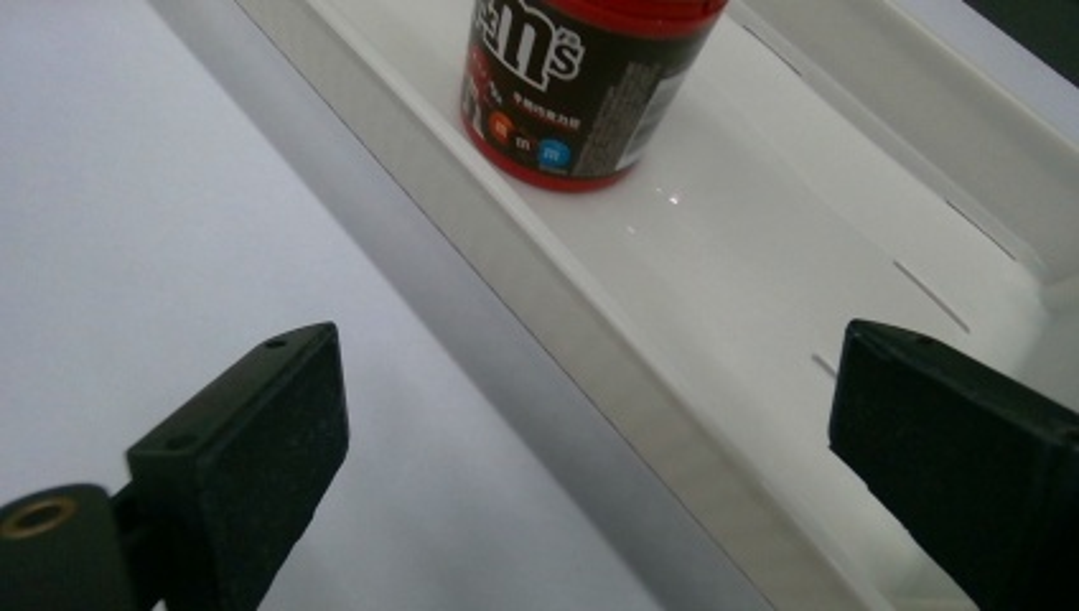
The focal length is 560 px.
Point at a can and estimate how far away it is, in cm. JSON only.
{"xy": [578, 64], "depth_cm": 13.7}
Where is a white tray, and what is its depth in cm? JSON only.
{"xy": [688, 278], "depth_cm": 17.8}
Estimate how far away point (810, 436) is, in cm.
16.3
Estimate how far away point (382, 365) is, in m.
0.142
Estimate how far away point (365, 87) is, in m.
0.145
